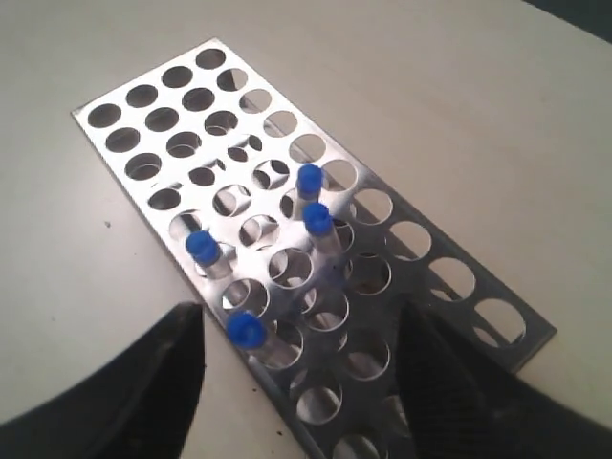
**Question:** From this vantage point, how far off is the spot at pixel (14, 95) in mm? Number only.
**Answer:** 449

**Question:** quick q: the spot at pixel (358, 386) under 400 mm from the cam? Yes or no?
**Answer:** yes

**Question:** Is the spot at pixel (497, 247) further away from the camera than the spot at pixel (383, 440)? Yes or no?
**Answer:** yes

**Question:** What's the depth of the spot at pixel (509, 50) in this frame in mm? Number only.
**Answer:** 432

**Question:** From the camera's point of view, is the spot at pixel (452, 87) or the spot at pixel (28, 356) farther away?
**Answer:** spot at pixel (452, 87)

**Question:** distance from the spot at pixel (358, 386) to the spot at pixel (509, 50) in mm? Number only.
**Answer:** 361

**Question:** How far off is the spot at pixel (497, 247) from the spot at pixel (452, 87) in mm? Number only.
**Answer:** 160

